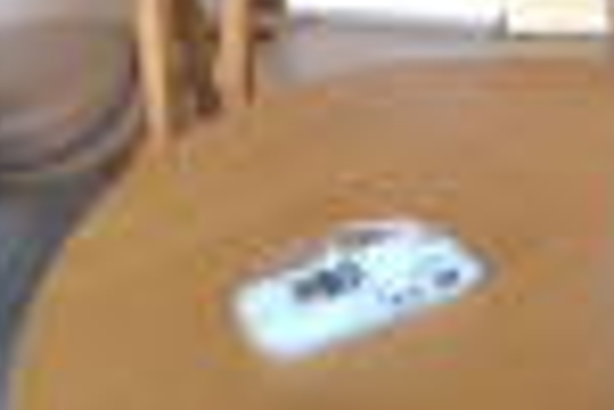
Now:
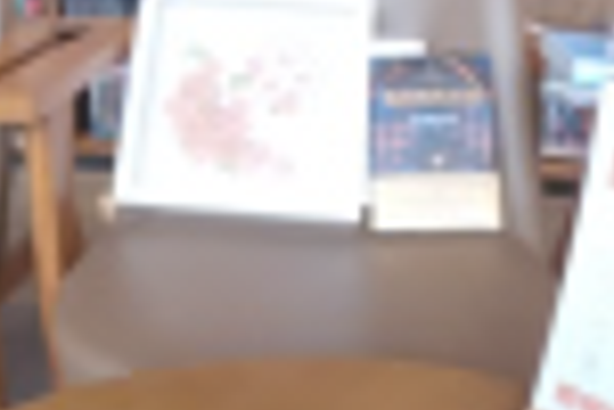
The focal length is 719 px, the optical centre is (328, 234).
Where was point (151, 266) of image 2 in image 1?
[329, 50]
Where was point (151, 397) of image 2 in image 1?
[405, 74]
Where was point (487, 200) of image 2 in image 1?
[596, 9]
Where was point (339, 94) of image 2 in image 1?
out of view
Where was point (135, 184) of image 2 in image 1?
out of view
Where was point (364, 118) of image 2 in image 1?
out of view
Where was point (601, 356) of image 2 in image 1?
out of view
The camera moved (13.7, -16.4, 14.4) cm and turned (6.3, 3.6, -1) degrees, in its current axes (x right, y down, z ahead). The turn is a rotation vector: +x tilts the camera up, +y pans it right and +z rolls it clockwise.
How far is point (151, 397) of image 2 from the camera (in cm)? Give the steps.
In image 1: (405, 74)
Lens distortion: too large to triangulate
Depth by eye ≈ 42.6 cm
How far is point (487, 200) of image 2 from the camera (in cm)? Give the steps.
In image 1: (596, 9)
Lens distortion: too large to triangulate
Depth by eye ≈ 83.4 cm
